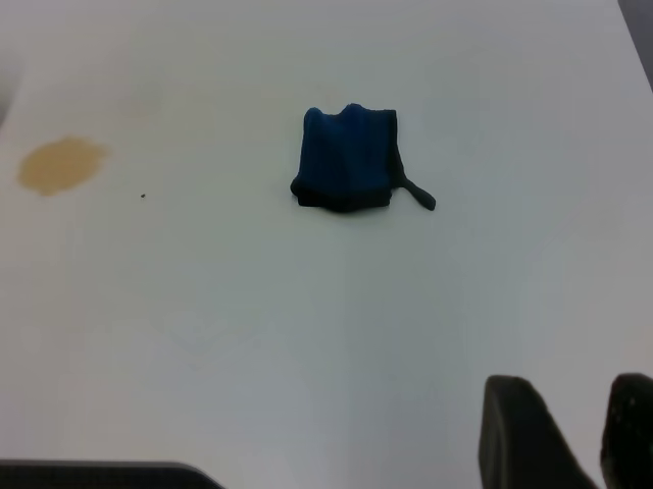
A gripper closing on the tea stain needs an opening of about 0.086 m.
